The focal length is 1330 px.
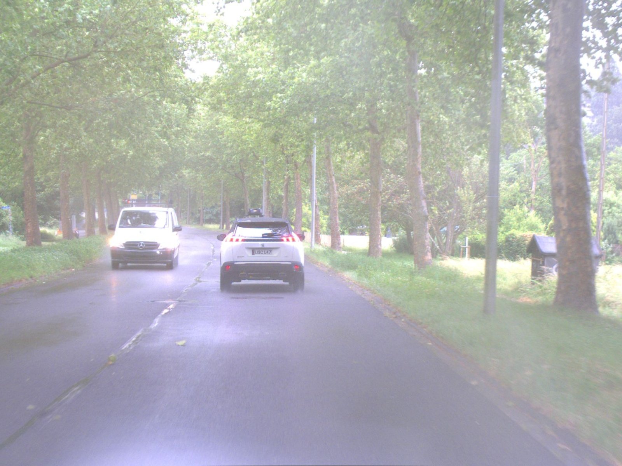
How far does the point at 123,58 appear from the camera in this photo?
45.7 metres

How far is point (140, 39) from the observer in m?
39.0

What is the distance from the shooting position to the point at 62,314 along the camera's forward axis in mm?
20742

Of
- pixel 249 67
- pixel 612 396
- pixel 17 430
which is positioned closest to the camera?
pixel 17 430

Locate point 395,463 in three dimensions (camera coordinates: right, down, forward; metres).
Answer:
(0.53, 1.44, 8.39)

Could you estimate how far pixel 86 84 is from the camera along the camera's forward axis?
4723 cm

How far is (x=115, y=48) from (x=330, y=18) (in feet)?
21.1

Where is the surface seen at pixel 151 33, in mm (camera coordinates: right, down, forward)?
(-4757, -5925, 39755)

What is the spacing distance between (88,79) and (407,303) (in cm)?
2508

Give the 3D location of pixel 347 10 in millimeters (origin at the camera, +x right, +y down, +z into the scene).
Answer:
(1009, -6151, 36949)

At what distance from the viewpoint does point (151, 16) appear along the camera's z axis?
130 feet

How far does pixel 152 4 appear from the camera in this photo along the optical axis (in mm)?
39521

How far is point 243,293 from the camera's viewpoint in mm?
26808

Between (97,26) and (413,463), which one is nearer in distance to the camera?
(413,463)

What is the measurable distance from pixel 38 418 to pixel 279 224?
17.2m

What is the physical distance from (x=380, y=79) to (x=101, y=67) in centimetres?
912

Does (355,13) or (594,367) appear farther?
(355,13)

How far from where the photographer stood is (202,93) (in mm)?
59483

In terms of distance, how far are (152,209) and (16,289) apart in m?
14.1

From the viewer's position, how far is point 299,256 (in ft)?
88.0

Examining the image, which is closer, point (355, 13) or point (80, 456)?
point (80, 456)

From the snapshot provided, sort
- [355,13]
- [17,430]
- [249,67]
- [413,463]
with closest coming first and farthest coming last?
[413,463] → [17,430] → [355,13] → [249,67]

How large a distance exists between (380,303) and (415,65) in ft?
56.7
